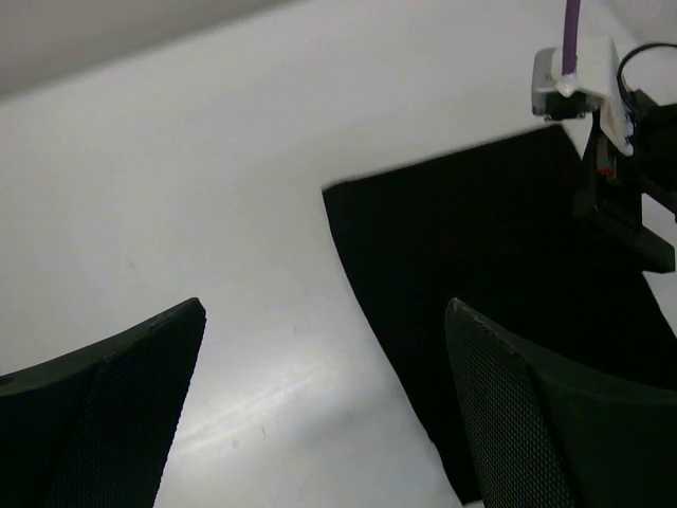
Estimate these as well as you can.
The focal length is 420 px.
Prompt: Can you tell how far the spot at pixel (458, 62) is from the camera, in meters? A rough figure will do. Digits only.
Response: 0.56

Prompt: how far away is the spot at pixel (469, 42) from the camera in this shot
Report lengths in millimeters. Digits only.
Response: 577

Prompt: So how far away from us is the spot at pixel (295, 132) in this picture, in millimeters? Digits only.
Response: 522

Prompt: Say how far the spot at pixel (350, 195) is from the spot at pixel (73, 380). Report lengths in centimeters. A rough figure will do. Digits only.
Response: 43

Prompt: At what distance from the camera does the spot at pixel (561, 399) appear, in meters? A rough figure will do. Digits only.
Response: 0.07

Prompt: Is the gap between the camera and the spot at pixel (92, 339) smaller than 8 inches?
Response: No

